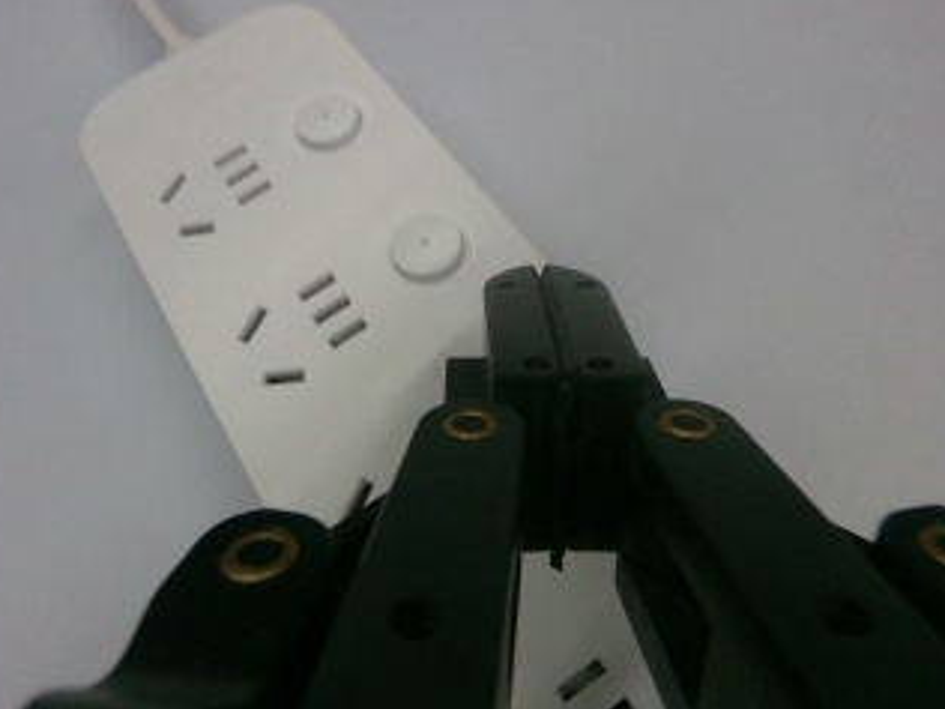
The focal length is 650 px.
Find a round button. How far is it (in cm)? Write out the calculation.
Position in the image: (429, 246)
Endpoints: (390, 248), (465, 248)
Span in the image = 465 - 390 = 75 px
Real span ≈ 1.5 cm
Depth = focal length * real span / span in the image = 650 * 1.5 / 75 = 13.0 cm
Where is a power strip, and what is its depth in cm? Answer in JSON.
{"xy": [318, 237], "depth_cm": 13.1}
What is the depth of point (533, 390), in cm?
8.1
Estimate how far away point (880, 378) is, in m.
0.137
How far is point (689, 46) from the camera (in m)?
0.182
